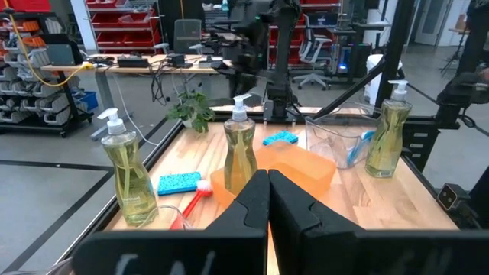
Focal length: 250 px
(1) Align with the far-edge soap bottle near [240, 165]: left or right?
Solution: Left
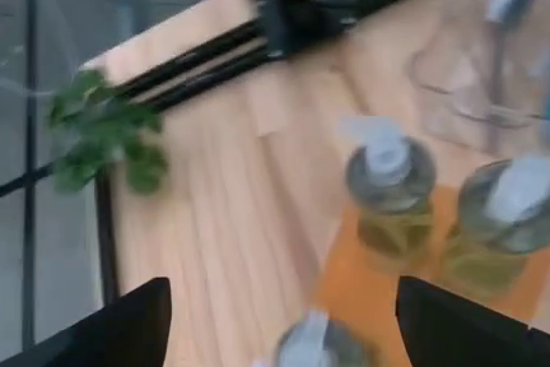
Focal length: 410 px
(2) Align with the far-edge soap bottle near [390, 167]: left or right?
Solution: Right
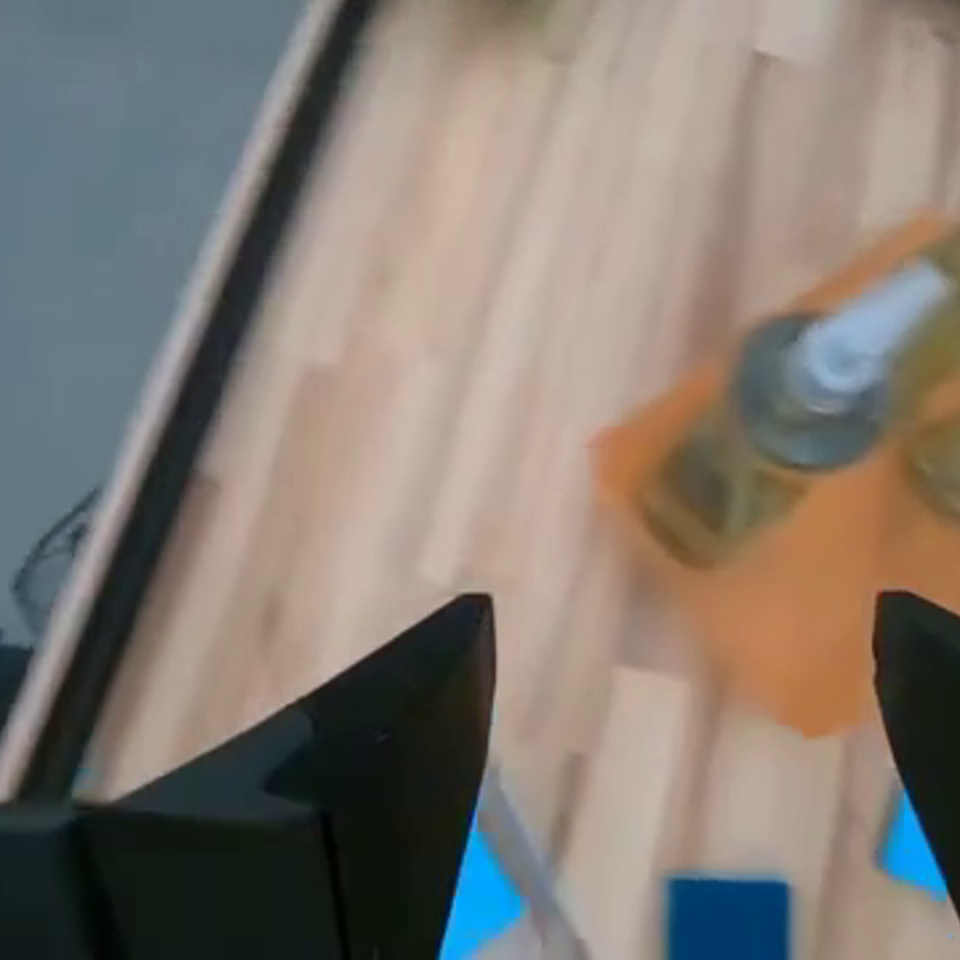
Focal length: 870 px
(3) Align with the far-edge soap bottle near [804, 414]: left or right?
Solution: Right
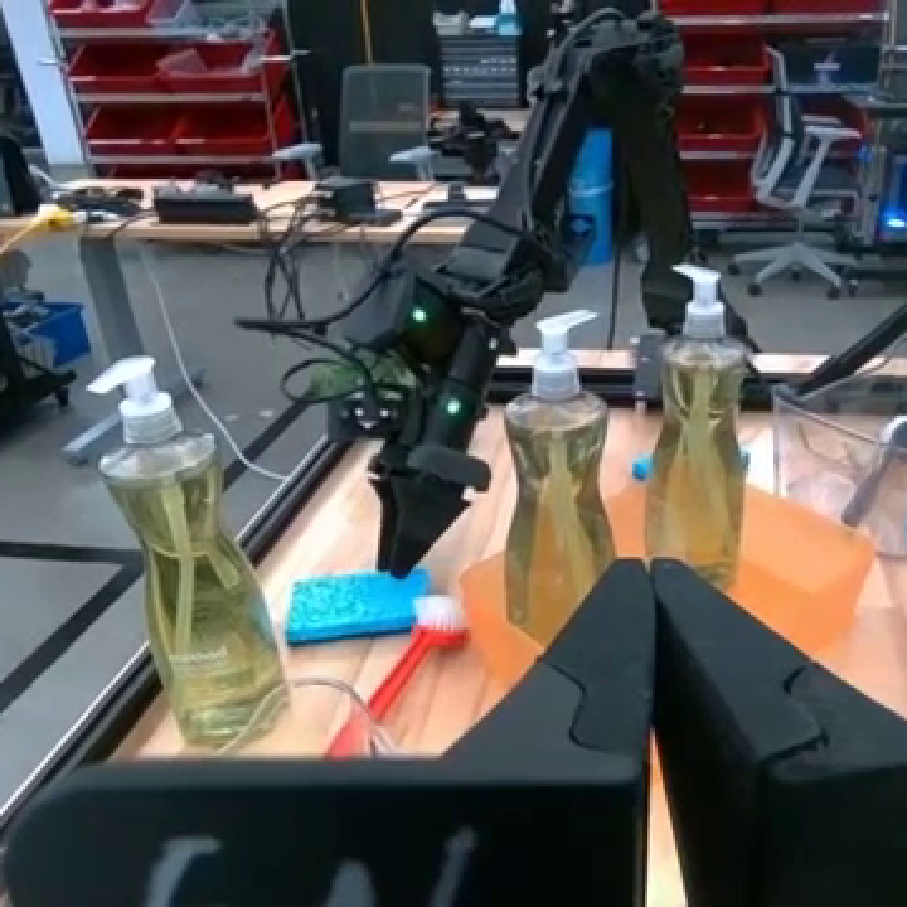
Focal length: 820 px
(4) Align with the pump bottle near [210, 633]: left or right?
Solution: Left
